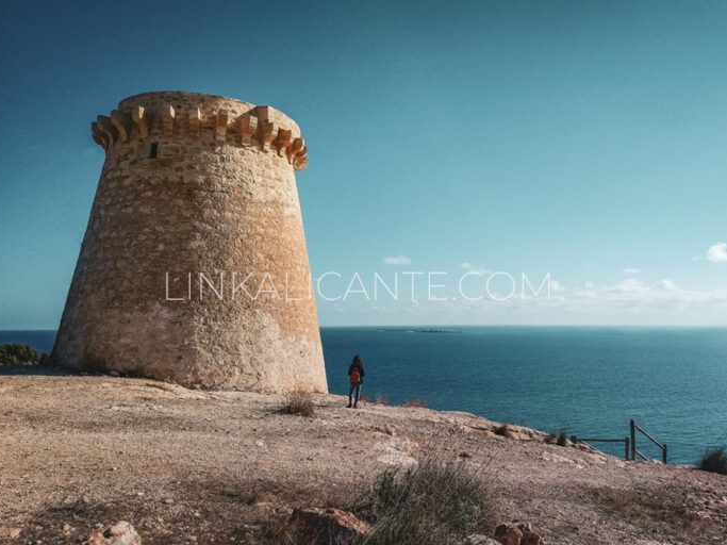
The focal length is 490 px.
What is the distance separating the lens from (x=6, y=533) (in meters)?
3.67

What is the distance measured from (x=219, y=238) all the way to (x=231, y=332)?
2.42m

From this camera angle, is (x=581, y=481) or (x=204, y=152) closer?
(x=581, y=481)

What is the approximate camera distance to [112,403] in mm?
8886

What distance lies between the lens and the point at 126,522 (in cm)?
384

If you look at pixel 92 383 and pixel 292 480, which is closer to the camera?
pixel 292 480

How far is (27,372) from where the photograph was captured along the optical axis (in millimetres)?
11532

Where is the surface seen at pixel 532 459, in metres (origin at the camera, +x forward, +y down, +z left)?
(8.48, 3.29, -2.98)

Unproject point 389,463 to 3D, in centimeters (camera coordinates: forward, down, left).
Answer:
(689, 271, -36)

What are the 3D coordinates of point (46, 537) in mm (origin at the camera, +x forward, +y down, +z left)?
(3683, 1970, 2361)

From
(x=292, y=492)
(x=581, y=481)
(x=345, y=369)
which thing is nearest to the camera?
(x=292, y=492)

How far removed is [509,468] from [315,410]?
4438mm

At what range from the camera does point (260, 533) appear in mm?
4033

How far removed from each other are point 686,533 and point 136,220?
1247 centimetres

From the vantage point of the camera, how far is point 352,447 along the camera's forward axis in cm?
760

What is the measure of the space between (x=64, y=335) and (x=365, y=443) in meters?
9.50

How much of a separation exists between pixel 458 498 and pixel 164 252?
9.85 m

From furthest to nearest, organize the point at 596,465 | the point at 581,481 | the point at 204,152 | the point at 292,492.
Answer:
the point at 204,152 > the point at 596,465 > the point at 581,481 > the point at 292,492

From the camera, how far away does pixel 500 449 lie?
349 inches

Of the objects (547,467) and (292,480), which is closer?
(292,480)

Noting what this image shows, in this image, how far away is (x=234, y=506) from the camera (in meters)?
4.54

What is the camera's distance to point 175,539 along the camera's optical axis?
385 centimetres

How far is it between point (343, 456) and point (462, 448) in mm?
2555
